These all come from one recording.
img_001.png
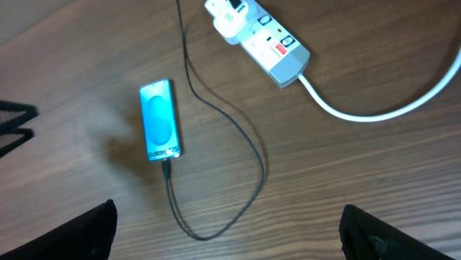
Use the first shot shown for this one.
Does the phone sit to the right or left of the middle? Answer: left
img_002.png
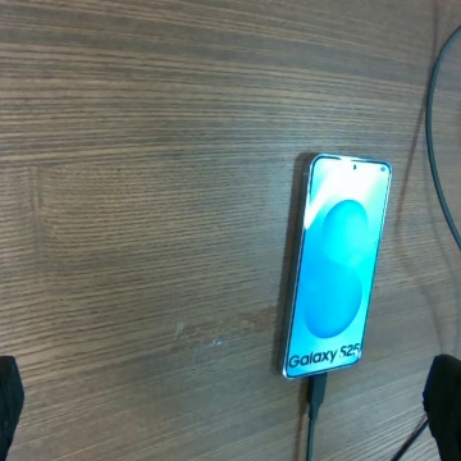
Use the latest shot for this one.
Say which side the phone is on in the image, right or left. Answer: right
